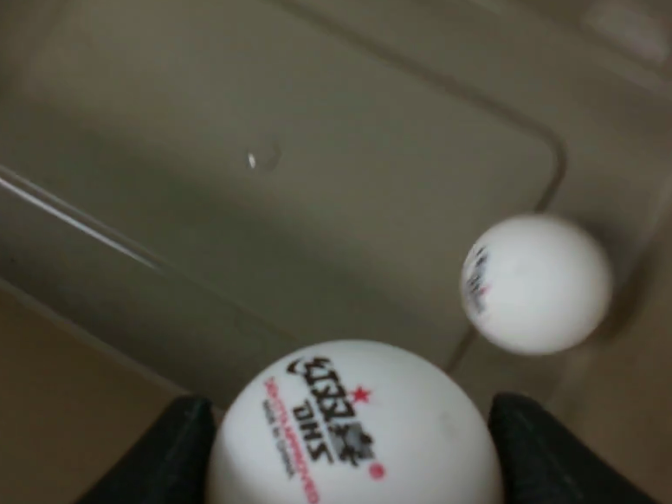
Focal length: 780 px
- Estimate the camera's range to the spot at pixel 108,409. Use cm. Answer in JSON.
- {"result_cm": 22.4}
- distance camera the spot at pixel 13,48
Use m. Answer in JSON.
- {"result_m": 0.269}
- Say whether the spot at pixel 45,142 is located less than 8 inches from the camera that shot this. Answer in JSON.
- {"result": false}
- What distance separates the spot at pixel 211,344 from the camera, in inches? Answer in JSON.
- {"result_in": 9.9}
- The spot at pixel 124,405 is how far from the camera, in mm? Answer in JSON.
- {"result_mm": 230}
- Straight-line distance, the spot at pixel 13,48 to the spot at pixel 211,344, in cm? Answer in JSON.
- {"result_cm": 12.4}
